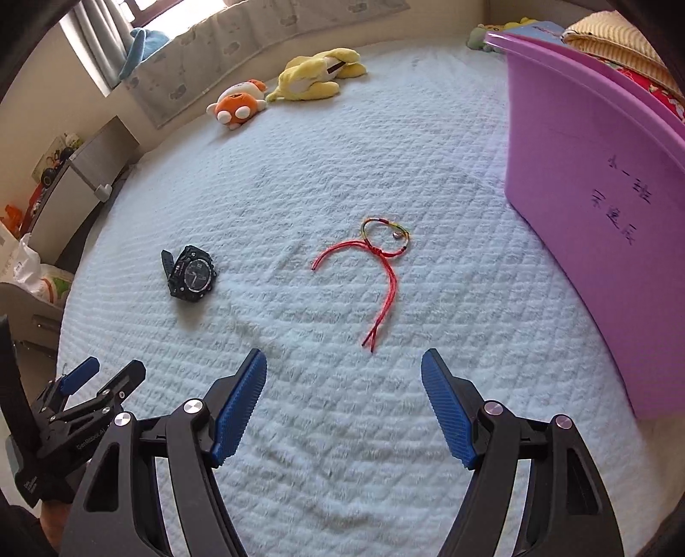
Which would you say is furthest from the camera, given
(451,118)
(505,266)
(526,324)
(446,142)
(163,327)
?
(451,118)

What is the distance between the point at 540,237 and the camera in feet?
0.678

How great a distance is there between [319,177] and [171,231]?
0.902 feet

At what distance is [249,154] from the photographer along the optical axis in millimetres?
421

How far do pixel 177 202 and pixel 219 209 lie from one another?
0.156 metres

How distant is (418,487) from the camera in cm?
14.7

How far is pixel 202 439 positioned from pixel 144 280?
401 millimetres

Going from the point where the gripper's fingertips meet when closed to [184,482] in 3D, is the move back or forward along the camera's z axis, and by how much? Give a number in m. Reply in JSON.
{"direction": "back", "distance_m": 0.085}

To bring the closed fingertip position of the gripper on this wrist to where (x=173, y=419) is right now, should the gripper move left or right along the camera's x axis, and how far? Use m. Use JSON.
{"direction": "left", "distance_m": 0.056}

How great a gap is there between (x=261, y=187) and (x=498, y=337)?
0.353m

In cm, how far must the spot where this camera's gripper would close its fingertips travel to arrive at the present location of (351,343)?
8.4

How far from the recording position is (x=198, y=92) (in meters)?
0.683

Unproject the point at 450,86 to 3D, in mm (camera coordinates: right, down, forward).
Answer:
(230, -448, 406)

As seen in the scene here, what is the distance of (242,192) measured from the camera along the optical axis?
0.364 m

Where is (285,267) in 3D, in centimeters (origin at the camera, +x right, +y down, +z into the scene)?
(-6.1, -2.6, 26.9)

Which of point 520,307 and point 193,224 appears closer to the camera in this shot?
point 520,307

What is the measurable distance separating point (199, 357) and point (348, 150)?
0.338m

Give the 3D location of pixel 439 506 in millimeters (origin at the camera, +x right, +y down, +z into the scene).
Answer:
(69, 156, 136)

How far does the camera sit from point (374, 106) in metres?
0.404

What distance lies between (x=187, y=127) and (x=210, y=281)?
850 mm

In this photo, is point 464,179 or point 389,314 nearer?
point 389,314

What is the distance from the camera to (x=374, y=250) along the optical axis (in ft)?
0.803

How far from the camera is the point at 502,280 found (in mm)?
205

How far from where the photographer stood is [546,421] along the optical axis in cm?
14.0

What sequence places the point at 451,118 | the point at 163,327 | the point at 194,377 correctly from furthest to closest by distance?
the point at 451,118 → the point at 163,327 → the point at 194,377

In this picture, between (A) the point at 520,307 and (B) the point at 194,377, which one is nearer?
(A) the point at 520,307

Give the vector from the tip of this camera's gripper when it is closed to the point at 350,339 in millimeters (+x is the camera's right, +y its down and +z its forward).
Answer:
(4, 2, 86)
